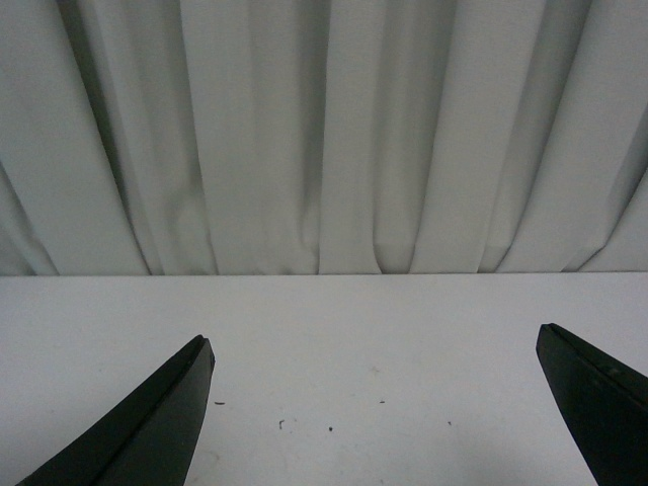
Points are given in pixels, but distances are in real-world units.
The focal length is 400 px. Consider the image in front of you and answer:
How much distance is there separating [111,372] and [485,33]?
1.645 feet

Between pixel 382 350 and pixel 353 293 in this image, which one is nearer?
pixel 382 350

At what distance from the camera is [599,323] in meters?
0.479

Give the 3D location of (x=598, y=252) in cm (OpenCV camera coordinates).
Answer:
(37.6, 0.6, 54.8)

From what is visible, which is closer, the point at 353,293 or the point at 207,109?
the point at 207,109

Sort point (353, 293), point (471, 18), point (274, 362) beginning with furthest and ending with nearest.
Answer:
point (353, 293) → point (274, 362) → point (471, 18)

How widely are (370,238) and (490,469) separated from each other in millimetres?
282

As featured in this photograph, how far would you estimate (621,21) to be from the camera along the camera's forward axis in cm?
35.6

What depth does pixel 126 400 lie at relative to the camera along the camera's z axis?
0.261 ft

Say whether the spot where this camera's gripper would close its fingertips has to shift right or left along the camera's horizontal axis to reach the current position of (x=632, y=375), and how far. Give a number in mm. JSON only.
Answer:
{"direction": "right", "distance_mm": 49}

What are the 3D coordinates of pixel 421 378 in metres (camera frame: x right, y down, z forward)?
(0.100, 0.134, 0.413)

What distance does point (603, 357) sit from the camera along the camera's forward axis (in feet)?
0.259

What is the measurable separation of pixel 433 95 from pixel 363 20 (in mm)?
110

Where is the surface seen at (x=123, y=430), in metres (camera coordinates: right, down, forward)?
(-0.036, 0.033, 0.072)

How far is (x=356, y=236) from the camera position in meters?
0.517

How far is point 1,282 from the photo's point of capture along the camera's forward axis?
1.871ft

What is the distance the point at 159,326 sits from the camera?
0.488m

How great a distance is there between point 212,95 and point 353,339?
30.3cm

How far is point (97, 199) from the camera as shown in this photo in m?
0.495

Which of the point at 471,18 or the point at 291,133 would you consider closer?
the point at 471,18

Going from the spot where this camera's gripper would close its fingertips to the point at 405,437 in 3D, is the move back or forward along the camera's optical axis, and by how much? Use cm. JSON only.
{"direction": "forward", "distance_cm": 25.4}

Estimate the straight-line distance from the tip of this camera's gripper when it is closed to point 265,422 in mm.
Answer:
309

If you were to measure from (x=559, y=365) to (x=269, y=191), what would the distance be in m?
0.418

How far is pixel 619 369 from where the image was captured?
0.249 ft

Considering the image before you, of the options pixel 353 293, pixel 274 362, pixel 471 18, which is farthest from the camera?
pixel 353 293

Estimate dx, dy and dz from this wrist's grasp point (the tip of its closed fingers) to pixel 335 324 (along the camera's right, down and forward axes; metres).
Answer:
(0.006, 0.070, 0.385)

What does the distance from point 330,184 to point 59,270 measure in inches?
16.49
